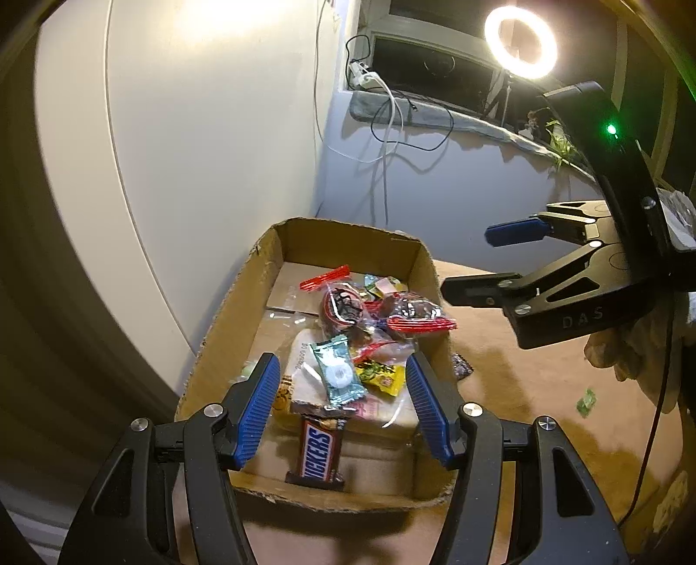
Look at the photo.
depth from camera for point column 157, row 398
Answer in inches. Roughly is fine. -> approx. 6in
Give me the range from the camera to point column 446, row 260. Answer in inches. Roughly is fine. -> approx. 32in
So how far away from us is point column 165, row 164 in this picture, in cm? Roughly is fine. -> approx. 11cm
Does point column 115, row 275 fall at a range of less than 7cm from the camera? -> no
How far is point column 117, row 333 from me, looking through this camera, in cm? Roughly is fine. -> approx. 10cm
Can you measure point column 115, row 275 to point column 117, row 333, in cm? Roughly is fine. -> approx. 3cm
